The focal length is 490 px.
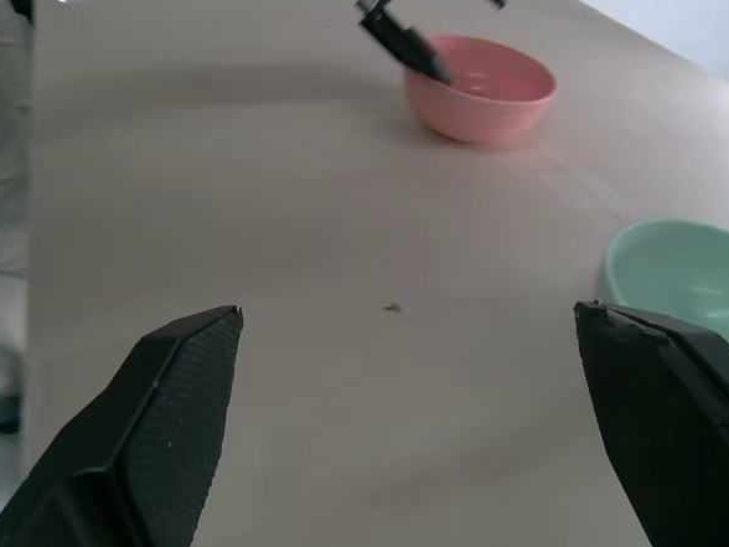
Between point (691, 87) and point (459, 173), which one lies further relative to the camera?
point (691, 87)

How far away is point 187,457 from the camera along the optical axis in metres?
0.073

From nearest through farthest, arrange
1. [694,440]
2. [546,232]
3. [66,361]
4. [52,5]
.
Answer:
[694,440], [66,361], [546,232], [52,5]

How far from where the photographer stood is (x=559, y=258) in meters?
0.336

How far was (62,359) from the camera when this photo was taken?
0.232 metres

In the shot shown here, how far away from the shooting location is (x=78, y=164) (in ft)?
1.082

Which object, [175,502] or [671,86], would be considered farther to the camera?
[671,86]

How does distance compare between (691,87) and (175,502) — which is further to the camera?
(691,87)

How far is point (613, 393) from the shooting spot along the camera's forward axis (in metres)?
0.086

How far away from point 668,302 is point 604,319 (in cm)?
24.3

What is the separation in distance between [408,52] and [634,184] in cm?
22.4

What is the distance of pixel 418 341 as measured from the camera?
266mm

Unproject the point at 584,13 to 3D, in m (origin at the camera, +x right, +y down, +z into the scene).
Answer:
(0.351, -0.415, 0.767)

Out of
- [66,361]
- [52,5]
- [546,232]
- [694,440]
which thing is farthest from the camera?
[52,5]

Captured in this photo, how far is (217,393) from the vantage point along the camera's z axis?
0.087 m

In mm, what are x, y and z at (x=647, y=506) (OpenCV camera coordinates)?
(44, 36, 75)

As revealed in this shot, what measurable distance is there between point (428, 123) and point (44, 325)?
0.314m

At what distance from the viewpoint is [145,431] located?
62 millimetres

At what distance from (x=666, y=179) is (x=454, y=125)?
20.5 cm

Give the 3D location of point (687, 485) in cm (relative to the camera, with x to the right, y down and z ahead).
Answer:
(4.4, 2.9, 6.7)

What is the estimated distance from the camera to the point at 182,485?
7.1 cm

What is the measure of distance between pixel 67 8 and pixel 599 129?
1.808 feet

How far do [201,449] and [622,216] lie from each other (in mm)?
389
